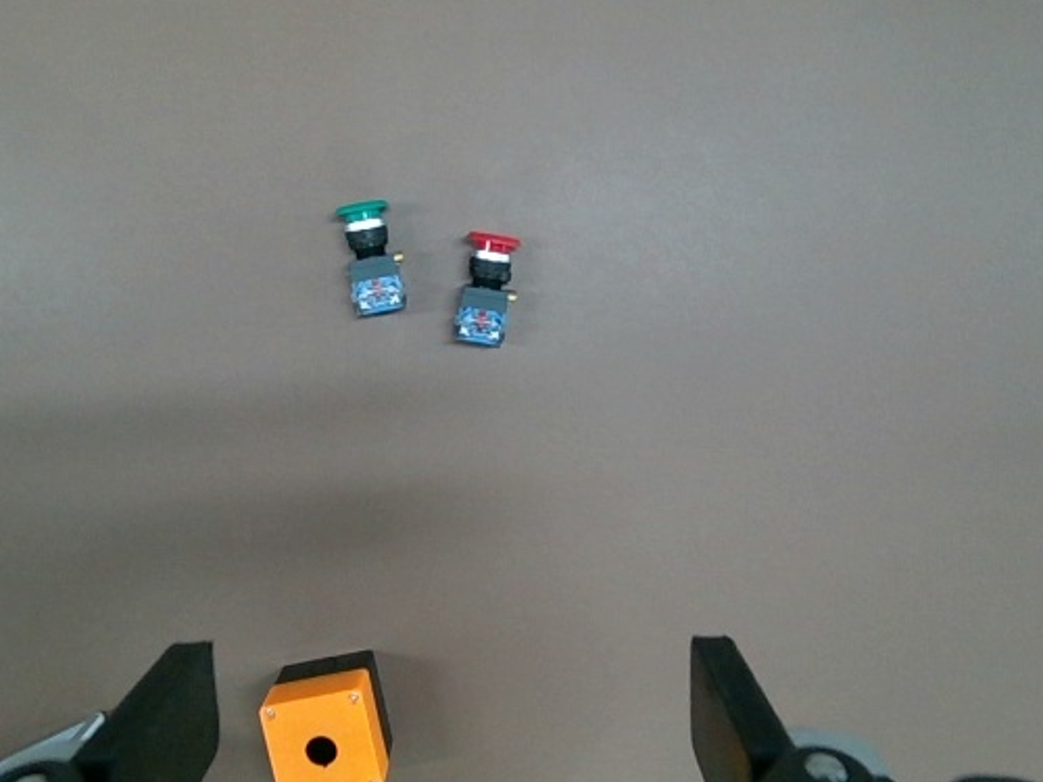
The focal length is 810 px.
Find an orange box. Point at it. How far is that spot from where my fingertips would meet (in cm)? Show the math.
Where the fingertips would meet: at (454, 653), depth ≈ 16.4 cm
Orange box: at (324, 712), depth ≈ 55.1 cm
Ahead = object depth - fingertip depth = 55.1 - 16.4 = 38.7 cm
Right of the fingertips ≈ -11.5 cm
Down from the fingertips ≈ 18.2 cm
Distance = √(ahead² + right² + down²) = √(38.7² + (-11.5)² + 18.2²) = 44.3 cm
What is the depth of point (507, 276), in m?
0.572
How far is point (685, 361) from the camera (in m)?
0.598
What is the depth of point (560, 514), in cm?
60.7
